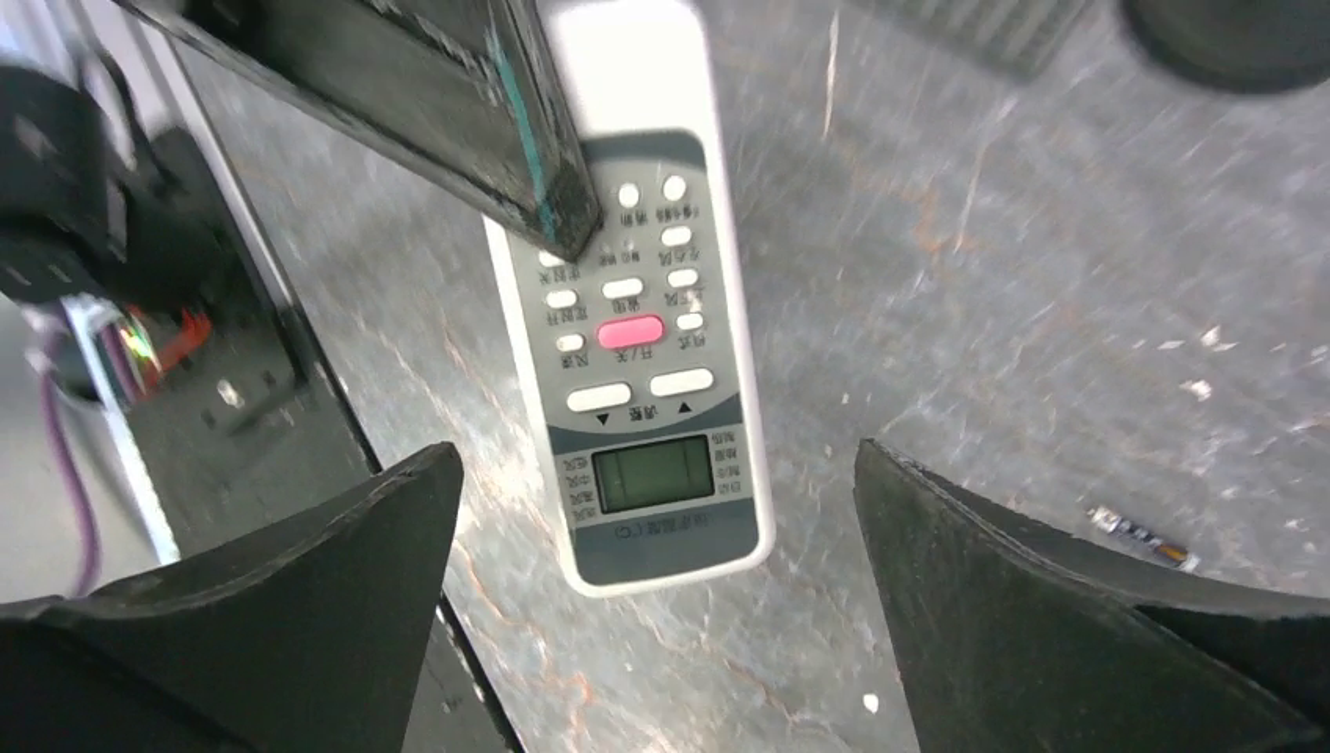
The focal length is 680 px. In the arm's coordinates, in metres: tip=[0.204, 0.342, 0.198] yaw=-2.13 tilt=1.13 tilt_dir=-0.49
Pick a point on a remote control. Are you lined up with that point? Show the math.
Remote control: pixel (629, 317)
Where the gripper would land if it went straight down: (661, 460)
Offset right in the picture ≈ -0.005 m
Offset up in the picture ≈ 0.030 m
Picture right, in the arm's axes = (cos(yaw), sin(yaw)) = (cos(-2.13), sin(-2.13)) = (-0.531, -0.848)
Picture up, in the arm's axes = (-sin(yaw), cos(yaw)) = (0.848, -0.531)
Move = offset right × picture right + offset up × picture up = -0.005 × (-0.531, -0.848) + 0.030 × (0.848, -0.531) = (0.028, -0.012) m
New position = tip + move = (0.204, 0.342) + (0.028, -0.012) = (0.232, 0.330) m
Length of the move = √(0.028² + (-0.012)²) = 0.030 m
Lined up (within 0.02 m)? 0.030 ≥ 0.02, so no
